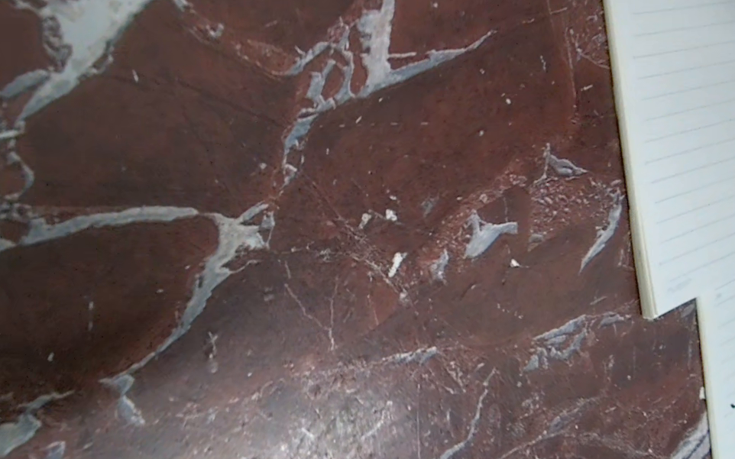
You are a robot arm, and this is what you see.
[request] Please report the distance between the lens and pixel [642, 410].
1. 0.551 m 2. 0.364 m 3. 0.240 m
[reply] 3.
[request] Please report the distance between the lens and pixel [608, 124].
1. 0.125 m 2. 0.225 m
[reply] 2.
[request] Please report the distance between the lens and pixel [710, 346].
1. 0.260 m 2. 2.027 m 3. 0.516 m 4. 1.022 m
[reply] 1.
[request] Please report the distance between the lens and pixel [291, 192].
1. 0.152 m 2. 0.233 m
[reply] 1.
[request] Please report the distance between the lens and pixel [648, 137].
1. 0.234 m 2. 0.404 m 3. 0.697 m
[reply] 1.
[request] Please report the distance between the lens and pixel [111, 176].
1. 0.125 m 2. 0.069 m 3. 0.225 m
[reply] 1.
